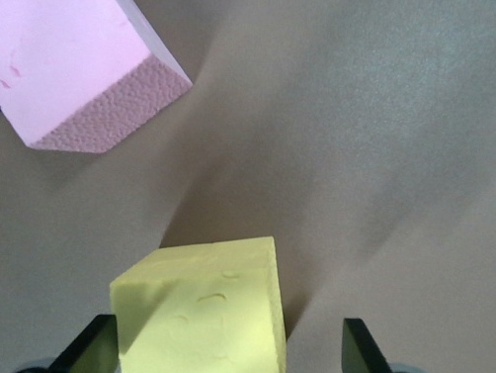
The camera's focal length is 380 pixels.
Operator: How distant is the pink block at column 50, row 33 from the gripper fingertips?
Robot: The pink block at column 50, row 33 is located 0.14 m from the end effector's fingertips.
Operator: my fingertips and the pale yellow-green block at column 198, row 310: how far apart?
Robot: Measured at the fingertips, my distance to the pale yellow-green block at column 198, row 310 is 0.03 m.
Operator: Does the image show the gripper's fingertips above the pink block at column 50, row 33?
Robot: No.
